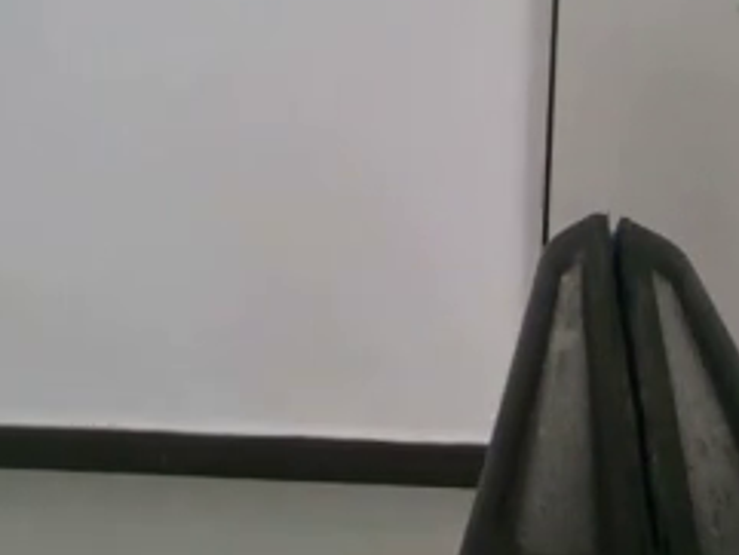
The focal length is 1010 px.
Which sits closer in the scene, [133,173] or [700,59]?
[700,59]

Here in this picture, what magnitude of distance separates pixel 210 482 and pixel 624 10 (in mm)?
889

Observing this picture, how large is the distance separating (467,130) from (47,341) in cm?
52.5

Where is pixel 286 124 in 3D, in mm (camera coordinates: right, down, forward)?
(-68, -132, 895)

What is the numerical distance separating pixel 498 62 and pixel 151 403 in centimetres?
57.8

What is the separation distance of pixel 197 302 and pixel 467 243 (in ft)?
0.942

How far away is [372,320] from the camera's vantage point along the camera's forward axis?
40.83 inches

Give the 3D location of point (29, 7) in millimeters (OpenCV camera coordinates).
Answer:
(-267, -216, 861)

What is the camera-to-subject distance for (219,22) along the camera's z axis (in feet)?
2.762

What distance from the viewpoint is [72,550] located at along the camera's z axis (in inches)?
46.31

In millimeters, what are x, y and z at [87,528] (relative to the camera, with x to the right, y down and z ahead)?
(-311, 284, 1191)

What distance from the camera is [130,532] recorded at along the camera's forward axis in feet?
3.885

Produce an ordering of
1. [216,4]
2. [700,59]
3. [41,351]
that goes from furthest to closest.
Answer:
[41,351] → [216,4] → [700,59]

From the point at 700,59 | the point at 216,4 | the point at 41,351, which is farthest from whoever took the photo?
the point at 41,351

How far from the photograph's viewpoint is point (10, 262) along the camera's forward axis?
105.3cm

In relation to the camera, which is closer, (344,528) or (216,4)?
(216,4)

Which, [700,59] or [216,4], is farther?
[216,4]

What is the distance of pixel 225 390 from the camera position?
44.86 inches

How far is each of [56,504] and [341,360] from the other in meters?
0.393

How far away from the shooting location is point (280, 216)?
0.964m

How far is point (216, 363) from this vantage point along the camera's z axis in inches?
43.74

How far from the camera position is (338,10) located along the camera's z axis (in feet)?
2.676

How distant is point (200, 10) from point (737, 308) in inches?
19.48
